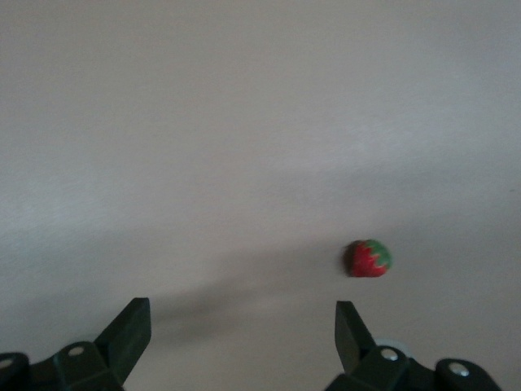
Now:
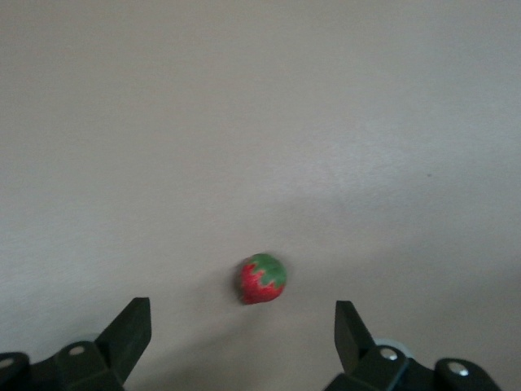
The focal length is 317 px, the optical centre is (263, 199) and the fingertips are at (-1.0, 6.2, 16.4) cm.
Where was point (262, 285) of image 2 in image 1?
[377, 266]
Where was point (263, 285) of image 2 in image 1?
[378, 265]
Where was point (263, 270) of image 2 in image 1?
[379, 254]
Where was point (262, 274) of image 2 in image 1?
[378, 257]
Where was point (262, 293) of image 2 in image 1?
[375, 271]
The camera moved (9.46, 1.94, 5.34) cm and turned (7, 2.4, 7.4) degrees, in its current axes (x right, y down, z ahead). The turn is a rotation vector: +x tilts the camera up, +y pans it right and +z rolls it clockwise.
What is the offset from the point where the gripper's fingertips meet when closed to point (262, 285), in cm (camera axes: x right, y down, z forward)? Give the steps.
Match in image 1: (377, 266)
Lens distortion: small
Without the rotation = (377, 266) rotated by (-7, -2.4, -7.4) degrees = (376, 291)
Disparity in x = 376 - 262 = 114 px
Pixels from centre = 376 - 263 = 113 px
Depth = (focal length * move right - pixels from centre * move ahead) / disparity = (317 * 9.46 - 113 * 5.34) / 114 = (2998.82 - 603.42) / 114 = 2395.4 / 114 = 21.0 cm
Right of the camera = (x - centre x) * depth / focal length = (262 - 263) * 21.0 / 317 = -0.1 cm
Down from the camera = (y - centre y) * depth / focal length = (285 - 199) * 21.0 / 317 = 5.7 cm
Offset = (right, down, depth) - fingertips = (-0.1, 5.7, 21.0) - (-1.0, 6.2, 16.4) = (0.9, -0.5, 4.6) cm
Between the fingers? no
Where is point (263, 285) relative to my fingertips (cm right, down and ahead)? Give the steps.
Match in image 1: (378, 265)
Lens distortion: small
Without the rotation = (378, 265) rotated by (-7, -2.4, -7.4) degrees = (377, 290)
Disparity in x = 377 - 263 = 114 px
Pixels from centre = 377 - 263 = 114 px
Depth = (focal length * move right - pixels from centre * move ahead) / disparity = (317 * 9.46 - 114 * 5.34) / 114 = (2998.82 - 608.76) / 114 = 2390.06 / 114 = 21.0 cm
Right of the camera = (x - centre x) * depth / focal length = (263 - 263) * 21.0 / 317 = 0.0 cm
Down from the camera = (y - centre y) * depth / focal length = (285 - 199) * 21.0 / 317 = 5.7 cm
Offset = (right, down, depth) - fingertips = (0.0, 5.7, 21.0) - (-1.0, 6.2, 16.4) = (1.0, -0.5, 4.6) cm
Between the fingers? no
